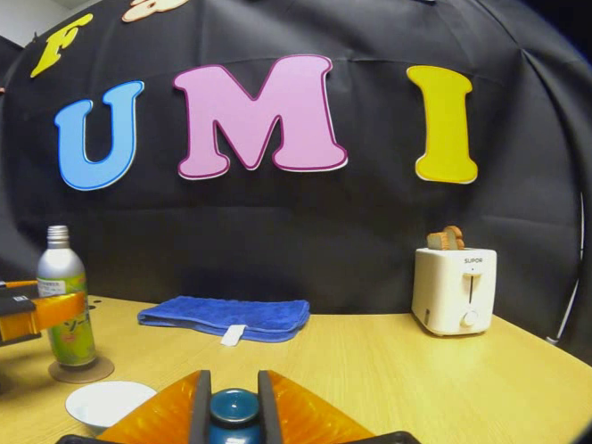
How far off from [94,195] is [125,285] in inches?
12.36

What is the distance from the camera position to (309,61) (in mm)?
563

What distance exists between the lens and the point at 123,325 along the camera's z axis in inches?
19.82

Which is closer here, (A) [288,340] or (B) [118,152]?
(A) [288,340]

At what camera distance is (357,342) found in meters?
0.451

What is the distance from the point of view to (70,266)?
0.841ft

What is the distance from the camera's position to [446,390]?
0.814ft

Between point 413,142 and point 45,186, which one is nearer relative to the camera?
point 413,142

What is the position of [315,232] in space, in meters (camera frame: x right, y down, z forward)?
(0.042, 0.025, 0.620)

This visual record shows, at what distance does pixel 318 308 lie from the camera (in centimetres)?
64.4

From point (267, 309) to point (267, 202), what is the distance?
0.266 m

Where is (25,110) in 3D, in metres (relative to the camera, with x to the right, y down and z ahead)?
(-0.974, -0.547, 0.640)

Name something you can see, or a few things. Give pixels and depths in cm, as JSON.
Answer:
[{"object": "folded blue cloth", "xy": [227, 318], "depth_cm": 54.7}, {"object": "bottle", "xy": [74, 345], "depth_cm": 24.6}, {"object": "blue teacup lid", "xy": [234, 438], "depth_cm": 7.9}, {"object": "white toaster", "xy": [455, 290], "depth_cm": 39.9}, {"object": "wooden table", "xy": [418, 393], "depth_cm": 25.3}]

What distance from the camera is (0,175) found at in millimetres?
631

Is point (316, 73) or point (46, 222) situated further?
point (46, 222)

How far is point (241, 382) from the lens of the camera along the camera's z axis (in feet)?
1.005

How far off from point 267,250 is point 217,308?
193 mm

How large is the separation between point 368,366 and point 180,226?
1.765 feet
